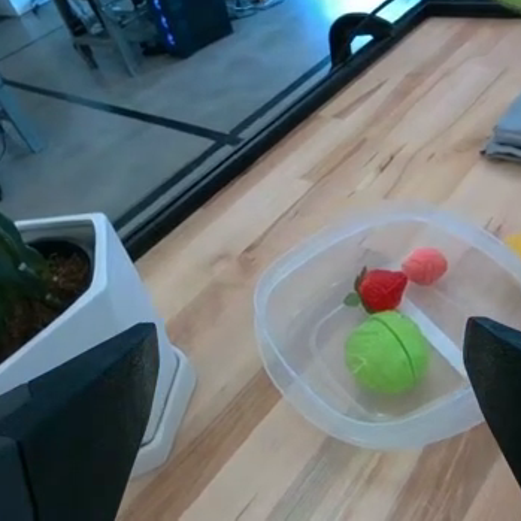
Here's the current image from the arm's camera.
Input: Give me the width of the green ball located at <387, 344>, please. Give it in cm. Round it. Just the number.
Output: 5
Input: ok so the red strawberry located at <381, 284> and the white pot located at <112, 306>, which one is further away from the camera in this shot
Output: red strawberry
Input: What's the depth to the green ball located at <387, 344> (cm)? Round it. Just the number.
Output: 29
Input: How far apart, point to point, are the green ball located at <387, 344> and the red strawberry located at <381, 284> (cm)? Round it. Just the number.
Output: 6
